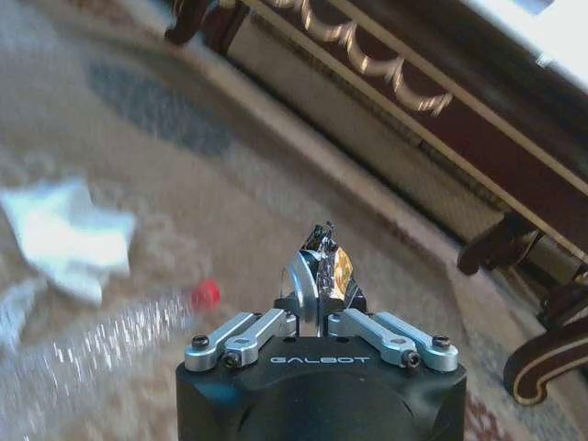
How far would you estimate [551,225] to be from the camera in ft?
2.408

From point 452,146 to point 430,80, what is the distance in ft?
0.461

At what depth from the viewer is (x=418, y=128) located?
0.744 m

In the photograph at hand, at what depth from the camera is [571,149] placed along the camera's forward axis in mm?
666

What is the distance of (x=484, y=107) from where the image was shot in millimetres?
685

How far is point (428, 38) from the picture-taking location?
2.206 feet

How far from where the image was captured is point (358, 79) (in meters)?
0.743

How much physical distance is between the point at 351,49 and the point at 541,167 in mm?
439

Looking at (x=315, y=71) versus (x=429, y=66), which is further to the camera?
(x=315, y=71)

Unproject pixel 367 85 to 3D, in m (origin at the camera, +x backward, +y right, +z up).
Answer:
(-0.742, 0.161, 0.284)

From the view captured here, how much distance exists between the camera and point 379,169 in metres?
1.890

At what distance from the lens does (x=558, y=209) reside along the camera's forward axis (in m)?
0.717

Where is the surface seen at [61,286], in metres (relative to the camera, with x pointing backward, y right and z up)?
(-0.359, -0.229, -0.064)

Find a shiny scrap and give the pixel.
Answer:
(326, 258)

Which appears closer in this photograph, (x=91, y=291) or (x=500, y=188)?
(x=91, y=291)

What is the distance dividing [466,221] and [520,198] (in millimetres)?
1223

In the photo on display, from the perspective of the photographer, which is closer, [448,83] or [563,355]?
[448,83]

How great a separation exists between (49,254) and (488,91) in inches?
29.48
